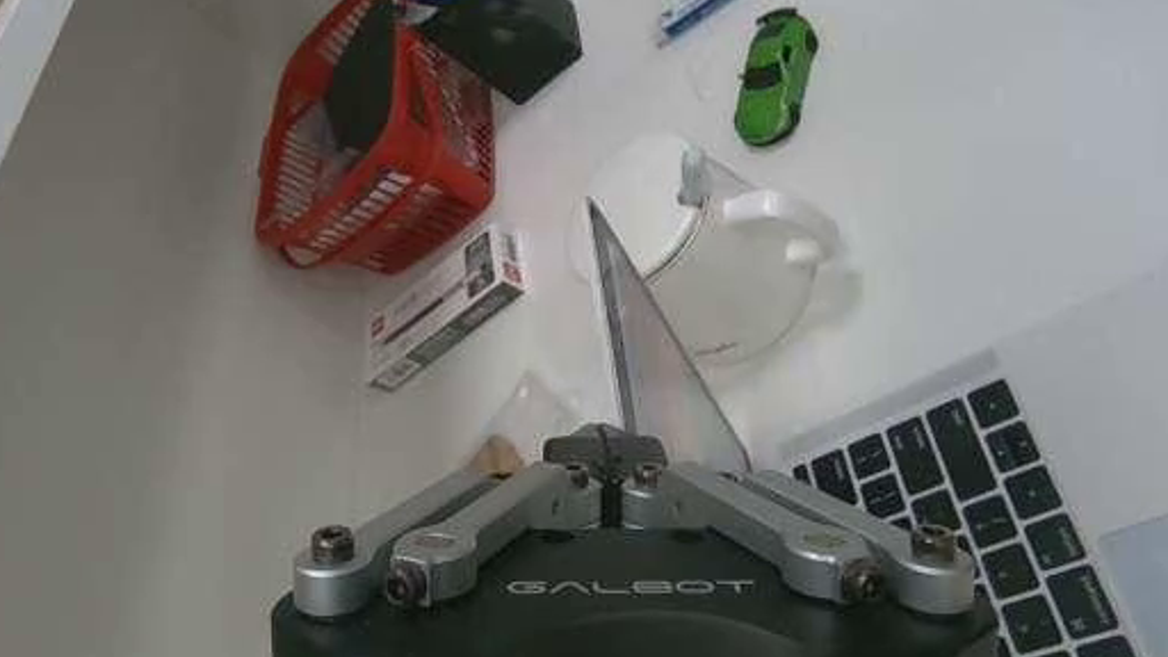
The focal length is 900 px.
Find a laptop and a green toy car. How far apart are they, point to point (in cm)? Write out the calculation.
Laptop: at (1102, 450), depth ≈ 32.2 cm
Green toy car: at (783, 51), depth ≈ 51.2 cm
Difference in the image plane ≈ 19.7 cm
Depth difference = 51.2 − 32.2 = 19.0 cm
Straight-line distance = √(difference in the image plane² + depth difference²) = √(19.7² + 19.0²) = 27.4 cm
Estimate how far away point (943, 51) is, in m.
0.463
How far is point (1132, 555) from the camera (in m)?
0.302
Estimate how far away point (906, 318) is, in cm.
41.0
